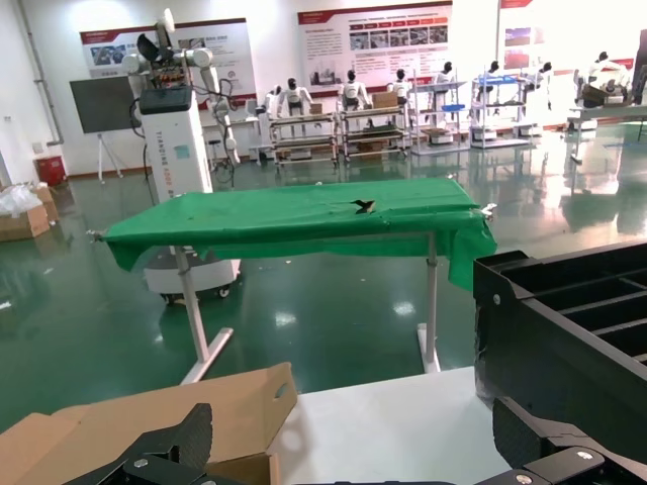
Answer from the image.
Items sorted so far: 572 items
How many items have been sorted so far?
572 items
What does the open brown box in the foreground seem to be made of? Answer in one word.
Cardboard
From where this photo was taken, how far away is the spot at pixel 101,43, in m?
about 5.50 meters
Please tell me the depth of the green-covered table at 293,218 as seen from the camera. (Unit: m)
about 1.24 meters
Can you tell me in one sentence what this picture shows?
A large room with a shiny green floor holds a table draped in green cloth, a white robot with two arms, and a row of humanoid robots near the back wall, with an open box and a black bin up close.
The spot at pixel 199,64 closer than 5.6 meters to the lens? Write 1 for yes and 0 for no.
1
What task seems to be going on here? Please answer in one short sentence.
A robot seems to be set up to handle items around an open box and a black bin on a white surface.
